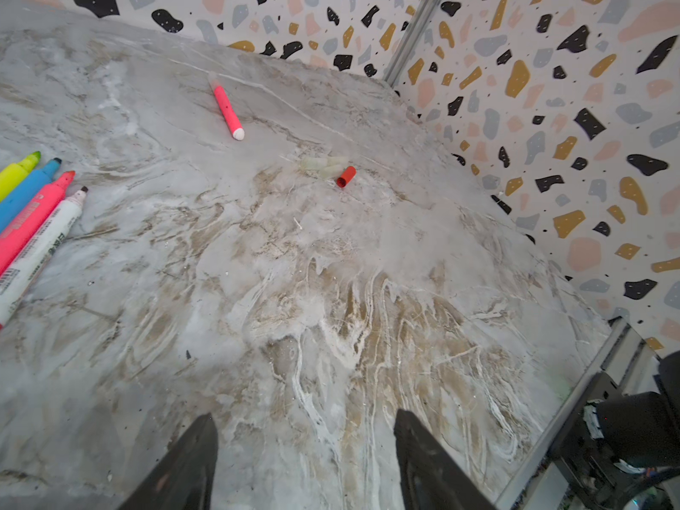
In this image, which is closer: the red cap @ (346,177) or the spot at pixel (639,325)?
The red cap @ (346,177).
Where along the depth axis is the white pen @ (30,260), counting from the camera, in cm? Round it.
18 cm.
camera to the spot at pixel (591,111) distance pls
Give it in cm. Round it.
58 cm.
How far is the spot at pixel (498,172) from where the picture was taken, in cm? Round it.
70 cm.
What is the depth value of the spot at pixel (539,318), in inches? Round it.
18 in.
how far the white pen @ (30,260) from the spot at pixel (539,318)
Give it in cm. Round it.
59 cm.
